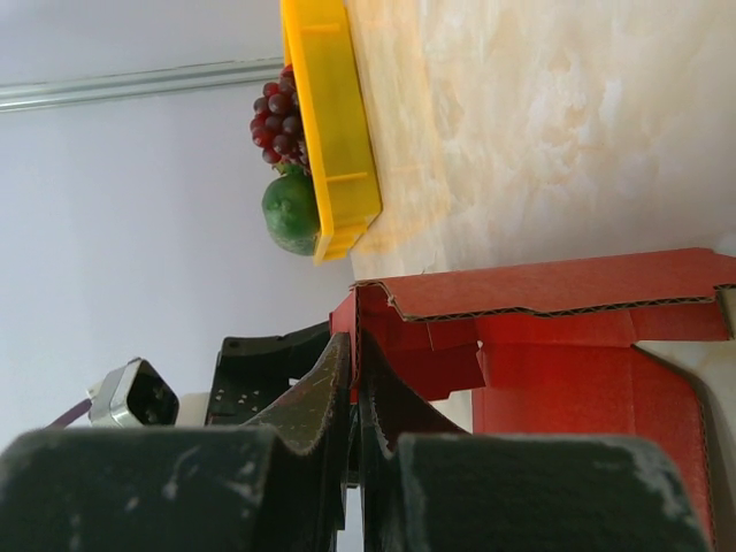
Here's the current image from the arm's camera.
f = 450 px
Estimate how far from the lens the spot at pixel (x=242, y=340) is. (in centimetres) Around 30.9 centimetres
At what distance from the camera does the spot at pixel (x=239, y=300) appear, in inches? Around 30.8 inches
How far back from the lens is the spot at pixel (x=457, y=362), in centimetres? Around 22.1 centimetres
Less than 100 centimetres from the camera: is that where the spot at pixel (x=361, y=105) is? Yes
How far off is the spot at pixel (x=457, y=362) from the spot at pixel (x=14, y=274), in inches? Around 31.8 inches
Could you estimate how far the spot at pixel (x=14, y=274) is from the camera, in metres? Around 0.731 metres
